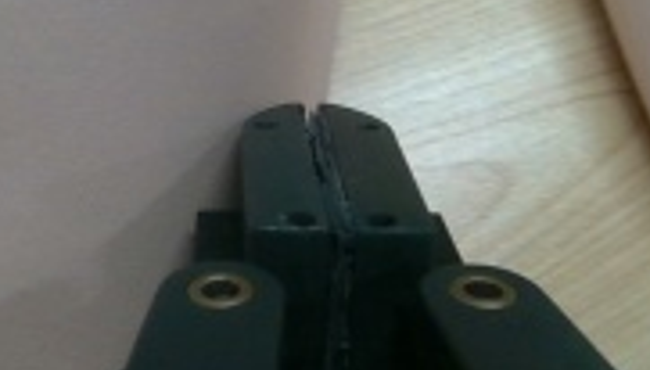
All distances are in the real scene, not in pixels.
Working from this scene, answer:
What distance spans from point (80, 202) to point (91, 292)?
1.3 centimetres

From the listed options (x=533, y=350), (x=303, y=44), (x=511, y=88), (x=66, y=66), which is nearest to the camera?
(x=533, y=350)

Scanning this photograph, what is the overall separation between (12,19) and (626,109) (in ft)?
0.413

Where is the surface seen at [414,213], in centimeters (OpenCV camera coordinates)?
(1.0, 0.3, 8.8)

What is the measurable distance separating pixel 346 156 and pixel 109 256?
1.50 inches

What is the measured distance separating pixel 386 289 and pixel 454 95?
85mm

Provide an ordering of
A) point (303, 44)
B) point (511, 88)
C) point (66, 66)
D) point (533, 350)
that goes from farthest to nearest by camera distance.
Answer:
point (511, 88), point (303, 44), point (66, 66), point (533, 350)

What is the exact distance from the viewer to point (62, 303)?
0.107 metres

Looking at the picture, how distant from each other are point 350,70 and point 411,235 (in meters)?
0.080

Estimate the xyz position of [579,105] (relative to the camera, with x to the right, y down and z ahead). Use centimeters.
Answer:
(5.3, -1.6, 16.7)

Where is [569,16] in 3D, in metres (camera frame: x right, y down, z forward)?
(0.054, -0.037, 0.177)

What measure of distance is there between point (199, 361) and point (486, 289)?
3.1 centimetres

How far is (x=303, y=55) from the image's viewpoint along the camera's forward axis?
0.142 metres

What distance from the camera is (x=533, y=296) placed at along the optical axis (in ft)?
0.260

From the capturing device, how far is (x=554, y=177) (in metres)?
0.159

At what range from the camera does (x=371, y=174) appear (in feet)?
0.316

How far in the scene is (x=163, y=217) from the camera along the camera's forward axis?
11.5cm

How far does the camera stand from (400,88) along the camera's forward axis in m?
0.161

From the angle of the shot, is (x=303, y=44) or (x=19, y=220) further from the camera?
(x=303, y=44)

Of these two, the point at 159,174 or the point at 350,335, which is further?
the point at 159,174

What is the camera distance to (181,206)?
0.116m

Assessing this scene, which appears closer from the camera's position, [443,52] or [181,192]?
[181,192]

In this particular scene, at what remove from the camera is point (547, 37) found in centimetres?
17.3
